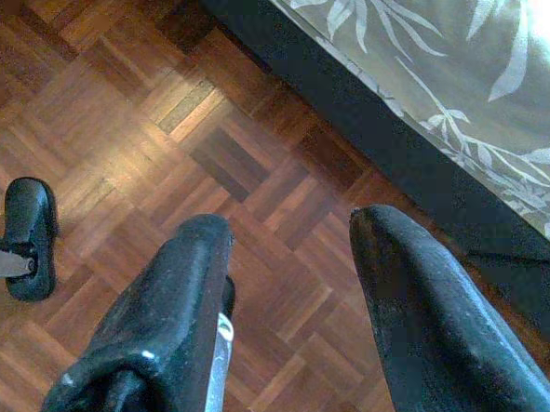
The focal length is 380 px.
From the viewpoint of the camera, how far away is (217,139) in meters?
0.673

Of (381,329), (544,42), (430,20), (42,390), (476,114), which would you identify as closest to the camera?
(381,329)

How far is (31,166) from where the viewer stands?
629 mm

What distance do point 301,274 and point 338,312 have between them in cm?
10.0

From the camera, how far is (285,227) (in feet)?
2.270

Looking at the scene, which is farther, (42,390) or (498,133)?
(42,390)

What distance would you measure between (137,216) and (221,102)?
0.253m

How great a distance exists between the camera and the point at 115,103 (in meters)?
0.648

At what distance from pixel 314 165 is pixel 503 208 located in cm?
32.9

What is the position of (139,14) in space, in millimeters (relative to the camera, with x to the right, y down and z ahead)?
(-243, -341, 654)

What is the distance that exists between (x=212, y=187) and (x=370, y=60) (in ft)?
1.173

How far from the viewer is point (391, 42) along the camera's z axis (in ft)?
1.262

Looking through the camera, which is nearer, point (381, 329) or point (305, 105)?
point (381, 329)

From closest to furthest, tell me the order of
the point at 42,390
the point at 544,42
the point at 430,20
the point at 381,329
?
1. the point at 381,329
2. the point at 544,42
3. the point at 430,20
4. the point at 42,390

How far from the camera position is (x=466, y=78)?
1.166 feet

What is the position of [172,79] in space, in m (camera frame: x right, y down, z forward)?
(-0.185, -0.227, 0.662)

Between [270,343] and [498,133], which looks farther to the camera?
[270,343]

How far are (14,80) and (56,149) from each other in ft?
0.446

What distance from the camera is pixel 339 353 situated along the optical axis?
69.8 centimetres

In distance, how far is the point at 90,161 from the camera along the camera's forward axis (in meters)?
0.641

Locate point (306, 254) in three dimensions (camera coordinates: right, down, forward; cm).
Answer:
(5.8, 9.1, 69.7)

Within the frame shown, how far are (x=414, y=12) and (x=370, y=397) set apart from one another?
65.8cm

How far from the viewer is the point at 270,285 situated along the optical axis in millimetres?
686
